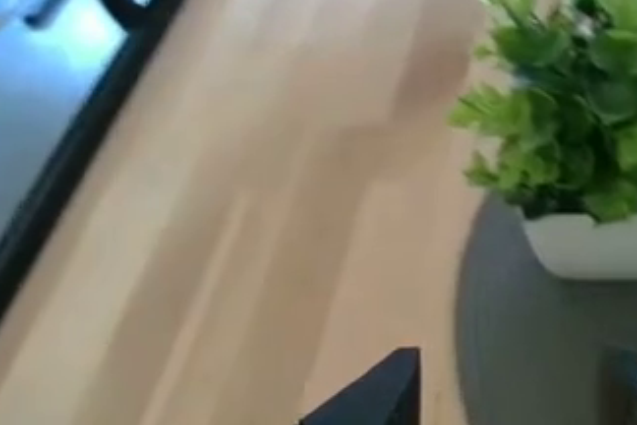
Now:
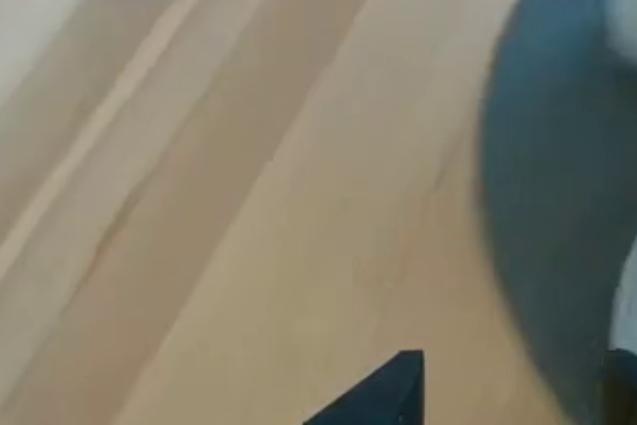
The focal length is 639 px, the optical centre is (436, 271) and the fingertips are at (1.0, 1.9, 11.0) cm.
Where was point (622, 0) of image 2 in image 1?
[536, 245]
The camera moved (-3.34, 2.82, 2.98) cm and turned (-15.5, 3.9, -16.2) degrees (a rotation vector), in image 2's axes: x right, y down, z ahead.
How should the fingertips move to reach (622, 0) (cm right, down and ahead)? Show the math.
In image 1: (536, 245)
Lens distortion: small
Without the rotation = (536, 245) rotated by (15.5, -3.9, 16.2) degrees = (524, 93)
Shift in x = 524 - 622 = -98 px
Pixels from centre = 524 - 436 = 88 px
Depth = (focal length * move right - pixels from centre * move ahead) / shift = (639 * (-3.34) - 88 * 2.98) / (-98) = (-2134.26 - 262.24) / (-98) = -2396.5 / (-98) = 24.5 cm
Right of the camera = (x - centre x) * depth / focal length = (622 - 436) * 24.5 / 639 = 7.1 cm
Down from the camera = (y - centre y) * depth / focal length = (0 - 271) * 24.5 / 639 = -10.4 cm
From the fingertips = (right, down, depth) - fingertips = (7.1, -10.4, 24.5) - (1.0, 1.9, 11.0) = (6.1, -12.3, 13.5) cm
Between the fingers? no
